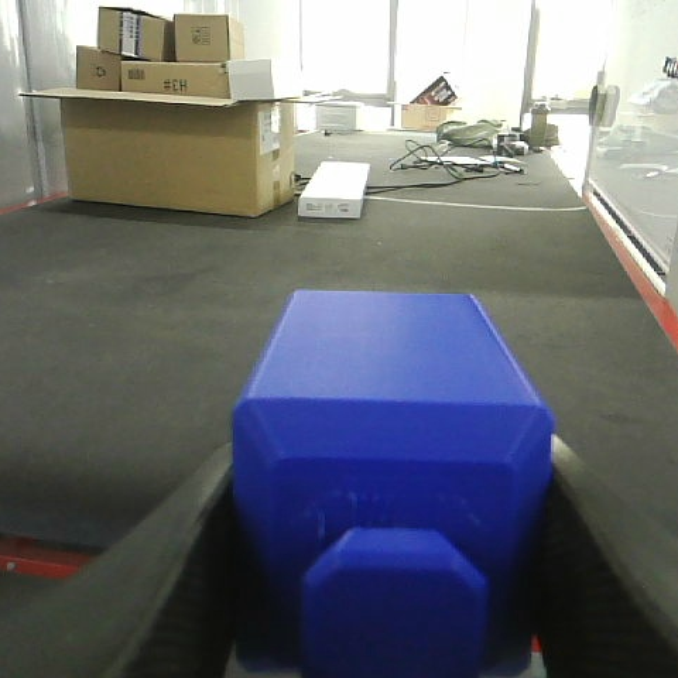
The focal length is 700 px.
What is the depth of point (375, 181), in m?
2.104
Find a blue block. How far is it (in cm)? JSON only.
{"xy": [383, 383], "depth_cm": 10.4}
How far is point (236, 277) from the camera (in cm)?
111.2
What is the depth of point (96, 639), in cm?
6.7
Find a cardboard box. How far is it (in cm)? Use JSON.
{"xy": [163, 149], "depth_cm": 151.6}
